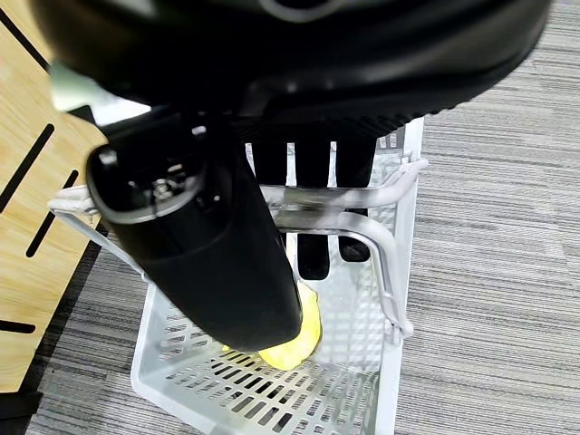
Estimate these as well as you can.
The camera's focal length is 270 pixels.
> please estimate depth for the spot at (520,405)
50.6 cm
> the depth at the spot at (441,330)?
57.6 cm
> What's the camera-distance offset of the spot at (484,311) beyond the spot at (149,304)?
29.0 cm
